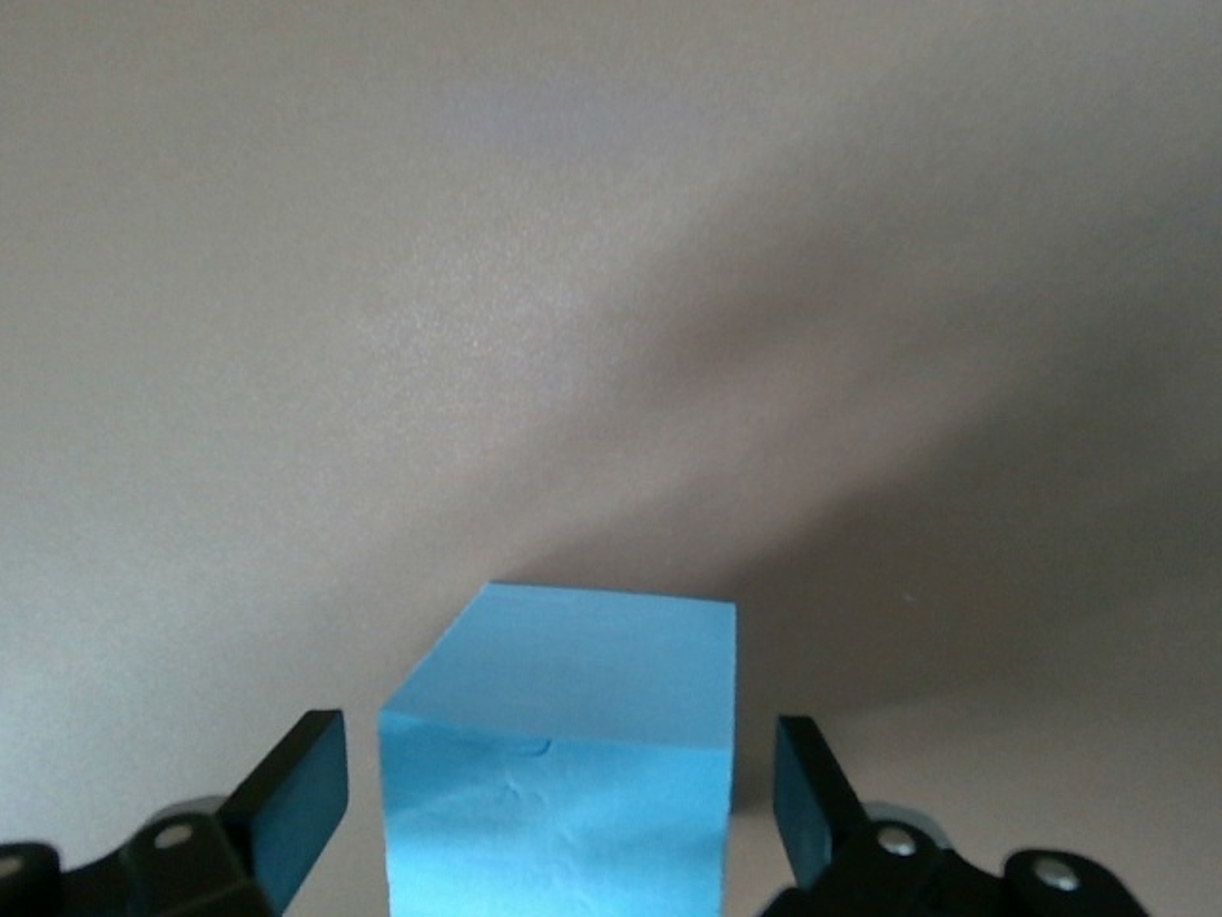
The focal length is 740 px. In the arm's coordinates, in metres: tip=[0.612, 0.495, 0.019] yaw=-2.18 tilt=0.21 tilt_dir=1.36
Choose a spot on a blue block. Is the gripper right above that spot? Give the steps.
Blue block: pixel (558, 776)
Going straight down, the gripper lands at: (567, 730)
Error right in the picture ≈ 0.009 m
Error up in the picture ≈ 0.016 m, after correcting for the viewing angle (in raw pixels, the point is below the landing spot)
Picture right, in the arm's axes = (cos(yaw), sin(yaw)) = (cos(-2.18), sin(-2.18)) = (-0.572, -0.820)
Picture up, in the arm's axes = (-sin(yaw), cos(yaw)) = (0.820, -0.572)
Move = error right * picture right + error up * picture up = 0.009 * (-0.572, -0.820) + 0.016 * (0.820, -0.572) = (0.008, -0.017) m
Goal = tip + move = (0.612, 0.495) + (0.008, -0.017) = (0.620, 0.478) m
Distance to move = sqrt(0.008^2 + (-0.017)^2) = 0.019 m
Lined up (within 0.02 m)? 0.019 < 0.02, so yes
